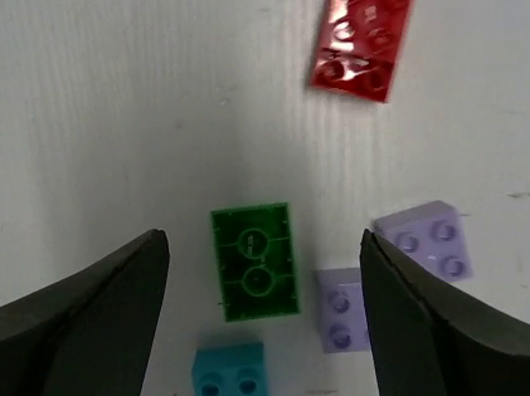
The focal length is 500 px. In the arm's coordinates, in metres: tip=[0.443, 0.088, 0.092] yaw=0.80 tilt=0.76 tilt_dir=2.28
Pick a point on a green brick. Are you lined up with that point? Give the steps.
Green brick: pixel (251, 236)
Spot straight below the gripper: (256, 210)
Gap right in the picture: about -0.002 m
Gap up in the picture: about -0.011 m
Picture right, in the arm's axes = (cos(yaw), sin(yaw)) = (cos(0.80), sin(0.80)) = (0.697, 0.717)
Picture up, in the arm's axes = (-sin(yaw), cos(yaw)) = (-0.717, 0.697)
Move = gap right * picture right + gap up * picture up = -0.002 * (0.697, 0.717) + (-0.011) * (-0.717, 0.697) = (0.006, -0.009) m
New position = tip + move = (0.443, 0.088) + (0.006, -0.009) = (0.449, 0.079) m
Length of the move = sqrt(0.006^2 + (-0.009)^2) = 0.011 m
Lined up (within 0.02 m)? 0.011 < 0.02, so yes
